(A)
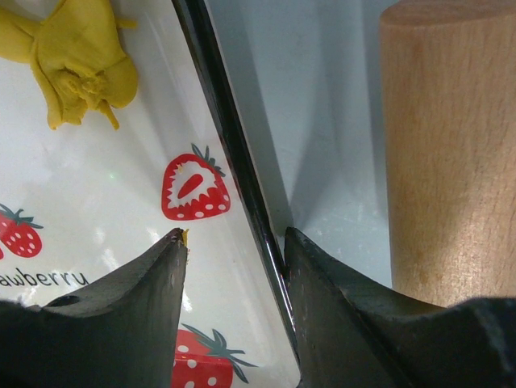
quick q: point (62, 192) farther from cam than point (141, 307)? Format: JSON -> {"value": true}
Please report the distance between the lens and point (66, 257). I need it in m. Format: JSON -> {"value_m": 0.186}
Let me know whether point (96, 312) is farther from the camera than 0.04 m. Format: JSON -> {"value": true}
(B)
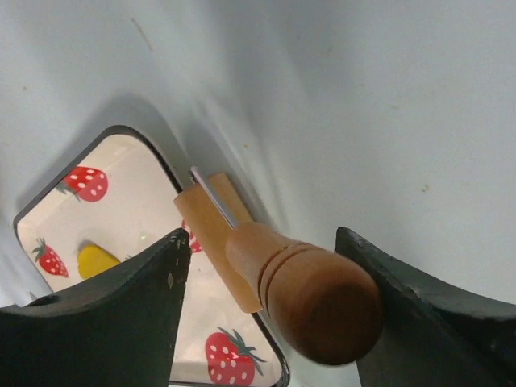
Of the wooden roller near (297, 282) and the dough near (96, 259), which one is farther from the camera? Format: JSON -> {"value": "dough"}
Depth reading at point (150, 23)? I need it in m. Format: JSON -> {"value_m": 0.230}
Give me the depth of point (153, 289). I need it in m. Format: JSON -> {"value_m": 0.099}
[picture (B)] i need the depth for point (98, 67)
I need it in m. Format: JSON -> {"value_m": 0.275}
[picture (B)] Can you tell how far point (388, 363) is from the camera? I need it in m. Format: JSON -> {"value_m": 0.088}
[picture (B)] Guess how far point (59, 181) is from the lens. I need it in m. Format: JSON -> {"value_m": 0.369}
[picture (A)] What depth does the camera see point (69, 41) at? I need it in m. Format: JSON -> {"value_m": 0.098}
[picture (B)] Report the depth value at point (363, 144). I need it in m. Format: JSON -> {"value_m": 0.187}
